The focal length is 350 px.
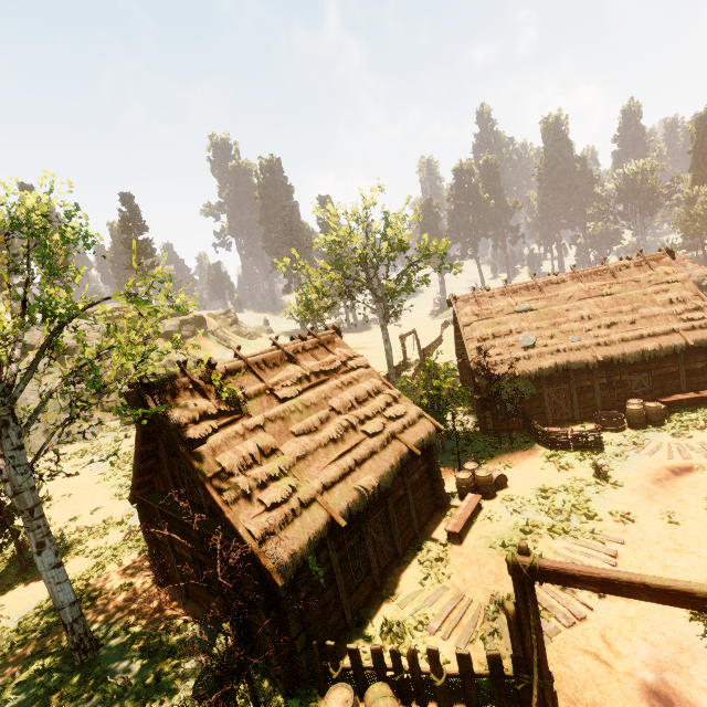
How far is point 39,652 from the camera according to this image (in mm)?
11516

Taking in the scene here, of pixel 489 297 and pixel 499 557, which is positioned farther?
pixel 489 297

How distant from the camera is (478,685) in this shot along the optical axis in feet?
25.8

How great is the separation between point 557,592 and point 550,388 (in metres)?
11.9

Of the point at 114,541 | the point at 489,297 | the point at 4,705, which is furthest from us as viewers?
the point at 489,297

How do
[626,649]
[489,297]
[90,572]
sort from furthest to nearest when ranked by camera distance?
[489,297] > [90,572] > [626,649]

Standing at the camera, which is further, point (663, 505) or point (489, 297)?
point (489, 297)

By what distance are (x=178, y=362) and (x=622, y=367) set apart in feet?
68.7

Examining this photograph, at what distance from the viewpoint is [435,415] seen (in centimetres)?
1884

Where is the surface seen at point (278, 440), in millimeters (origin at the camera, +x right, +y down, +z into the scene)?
(-2245, 2610, 10641)

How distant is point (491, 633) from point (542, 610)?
1527 millimetres

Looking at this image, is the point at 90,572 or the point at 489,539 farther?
the point at 90,572

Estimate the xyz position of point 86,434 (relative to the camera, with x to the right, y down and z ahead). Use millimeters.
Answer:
(-22452, 6833, 29750)

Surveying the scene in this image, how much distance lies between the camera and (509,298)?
21719mm

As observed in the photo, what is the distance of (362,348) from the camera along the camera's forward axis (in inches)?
2373

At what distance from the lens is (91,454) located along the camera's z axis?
90.8 feet

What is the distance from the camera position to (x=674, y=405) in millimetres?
18438

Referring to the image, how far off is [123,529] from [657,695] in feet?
70.1

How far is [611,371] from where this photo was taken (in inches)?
728

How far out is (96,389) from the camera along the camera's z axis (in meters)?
11.1

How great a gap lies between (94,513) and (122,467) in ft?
15.6

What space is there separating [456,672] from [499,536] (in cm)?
527

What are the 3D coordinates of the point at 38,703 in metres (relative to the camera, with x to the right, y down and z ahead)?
(-8.73, 9.67, 9.78)
